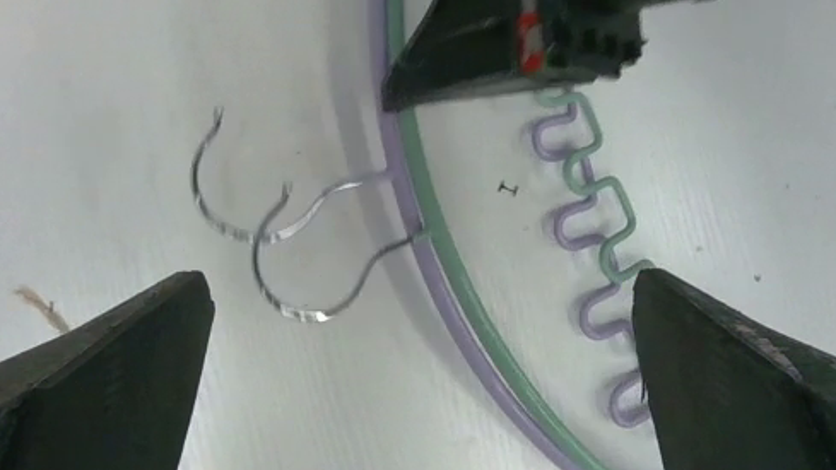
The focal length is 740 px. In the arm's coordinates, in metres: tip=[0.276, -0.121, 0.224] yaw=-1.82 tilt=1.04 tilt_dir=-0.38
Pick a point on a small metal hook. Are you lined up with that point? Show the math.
Small metal hook: at (308, 315)
Spot straight below the gripper: (325, 290)
Error right in the picture ≈ -0.008 m
Error up in the picture ≈ -0.012 m
Picture right, in the arm's axes = (cos(yaw), sin(yaw)) = (cos(-1.82), sin(-1.82)) = (-0.247, -0.969)
Picture up, in the arm's axes = (-sin(yaw), cos(yaw)) = (0.969, -0.247)
Move = error right · picture right + error up · picture up = -0.008 · (-0.247, -0.969) + (-0.012) · (0.969, -0.247) = (-0.010, 0.011) m
Target = tip + move = (0.276, -0.121) + (-0.010, 0.011) = (0.266, -0.110) m
Distance to move = √((-0.010)² + 0.011²) = 0.015 m
Lined up (within 0.02 m)? 0.015 < 0.02, so yes
